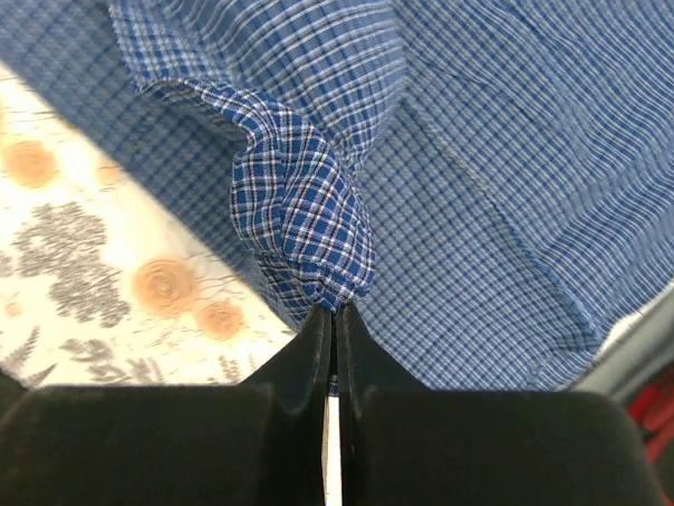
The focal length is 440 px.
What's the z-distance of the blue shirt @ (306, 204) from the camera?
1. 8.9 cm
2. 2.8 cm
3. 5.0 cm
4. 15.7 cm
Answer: 4. 15.7 cm
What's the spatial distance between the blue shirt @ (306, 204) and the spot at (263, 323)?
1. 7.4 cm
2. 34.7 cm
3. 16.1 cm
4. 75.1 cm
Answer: 3. 16.1 cm
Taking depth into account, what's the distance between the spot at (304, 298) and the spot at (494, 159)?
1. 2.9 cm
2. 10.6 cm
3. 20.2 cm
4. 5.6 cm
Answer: 3. 20.2 cm
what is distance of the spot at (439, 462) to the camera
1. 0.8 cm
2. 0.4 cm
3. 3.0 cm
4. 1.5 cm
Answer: 3. 3.0 cm
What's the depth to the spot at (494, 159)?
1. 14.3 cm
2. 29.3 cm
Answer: 2. 29.3 cm
